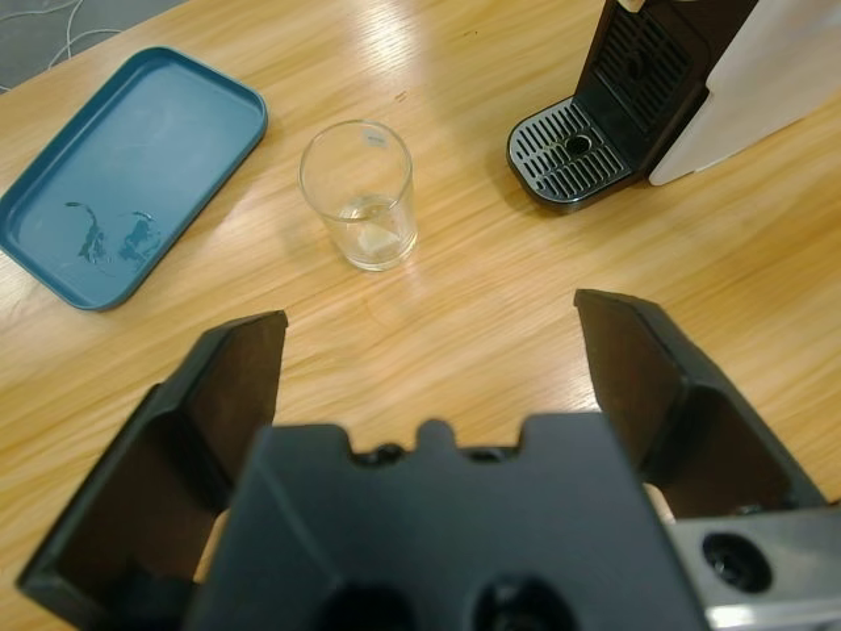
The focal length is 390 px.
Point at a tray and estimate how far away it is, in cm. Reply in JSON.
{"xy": [78, 224], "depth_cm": 34.0}
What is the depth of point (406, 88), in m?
0.36
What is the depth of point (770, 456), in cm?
6.1
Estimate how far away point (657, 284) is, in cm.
30.4
